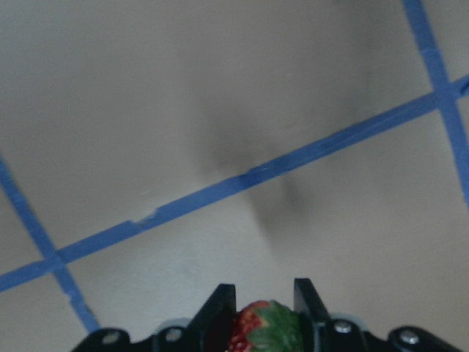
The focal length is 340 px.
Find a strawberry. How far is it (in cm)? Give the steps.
Pixel: (266, 326)
Edges: (233, 326), (300, 326)
Size in the image = 300 − 233 = 67 px
Physical size ≈ 2.5 cm
Depth = focal length × physical size ÷ size in the image = 340 × 2.5 ÷ 67 = 12.7 cm
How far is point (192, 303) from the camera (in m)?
0.206
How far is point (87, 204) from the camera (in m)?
0.194
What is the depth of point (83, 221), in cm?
19.6
